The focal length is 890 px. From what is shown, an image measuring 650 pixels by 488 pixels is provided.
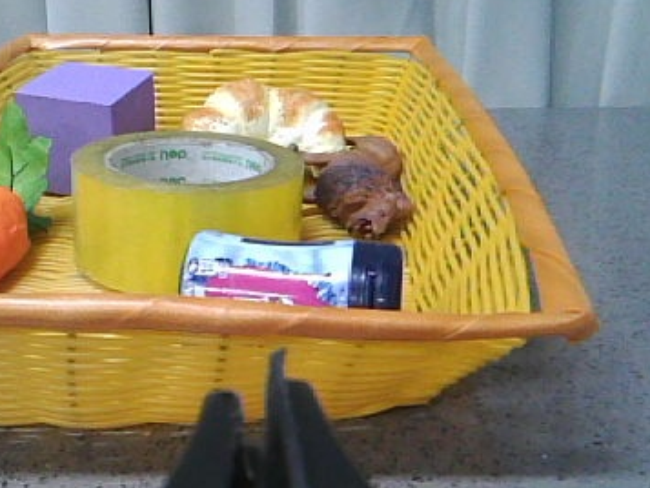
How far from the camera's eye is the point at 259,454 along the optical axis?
0.336ft

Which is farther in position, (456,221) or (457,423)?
(456,221)

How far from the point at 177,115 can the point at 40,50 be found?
10.1 centimetres

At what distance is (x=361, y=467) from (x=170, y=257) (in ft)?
0.438

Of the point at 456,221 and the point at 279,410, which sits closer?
the point at 279,410

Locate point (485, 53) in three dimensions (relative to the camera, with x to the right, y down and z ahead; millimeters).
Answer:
(132, -158, 757)

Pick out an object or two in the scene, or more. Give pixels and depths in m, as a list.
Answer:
- yellow basket (124,345): 0.262 m
- purple box (88,115): 0.476 m
- croissant (268,119): 0.511 m
- tape (186,208): 0.374 m
- brown pastry (359,186): 0.458 m

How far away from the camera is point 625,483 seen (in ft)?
0.960

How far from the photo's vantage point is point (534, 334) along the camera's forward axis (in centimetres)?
26.3

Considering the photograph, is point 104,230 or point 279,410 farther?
point 104,230

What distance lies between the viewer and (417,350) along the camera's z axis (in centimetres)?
26.6

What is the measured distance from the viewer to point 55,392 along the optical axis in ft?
0.913

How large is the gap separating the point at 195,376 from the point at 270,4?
1.719 feet

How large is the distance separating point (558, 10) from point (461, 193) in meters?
0.411

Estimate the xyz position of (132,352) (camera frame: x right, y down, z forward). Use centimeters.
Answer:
(-5.8, 3.2, 26.5)

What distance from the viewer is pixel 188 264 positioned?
0.318 meters

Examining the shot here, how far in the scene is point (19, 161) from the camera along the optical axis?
17.64 inches

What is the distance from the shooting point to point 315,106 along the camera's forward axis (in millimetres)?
518
